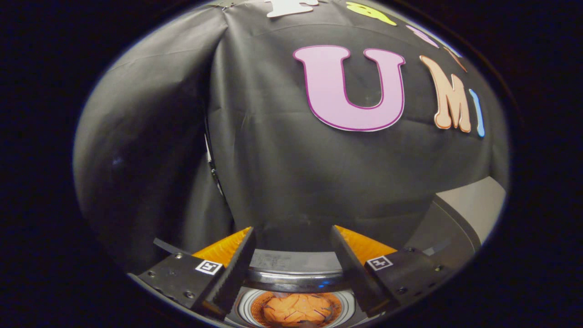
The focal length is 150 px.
Query: i need the depth for the black wall at (282, 150)
Result: About 28.6 cm
Query: For the surface at (258, 187) and the surface at (253, 102), which is farther from the camera?
Result: The surface at (258, 187)
Query: Determine whether the surface at (391, 179) is located at a distance greater than 40 cm from the camera.
Result: No
Query: The surface at (268, 106) is how far from the camera?
Result: About 25.5 cm
